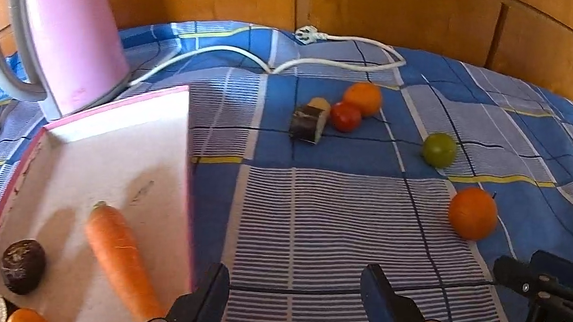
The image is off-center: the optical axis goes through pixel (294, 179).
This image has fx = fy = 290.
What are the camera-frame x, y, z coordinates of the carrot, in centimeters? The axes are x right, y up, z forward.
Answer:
[-10.8, -2.5, 14.6]
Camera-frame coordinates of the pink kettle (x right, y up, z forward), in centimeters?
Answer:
[-26.0, 17.0, 22.2]
